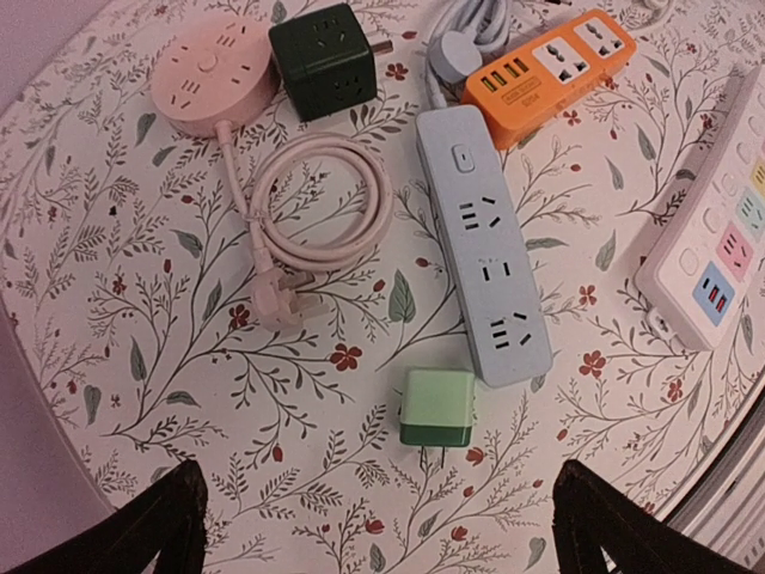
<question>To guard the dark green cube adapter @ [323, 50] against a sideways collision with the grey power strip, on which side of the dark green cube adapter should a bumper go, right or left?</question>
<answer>right</answer>
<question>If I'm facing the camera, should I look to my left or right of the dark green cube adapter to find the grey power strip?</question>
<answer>left</answer>
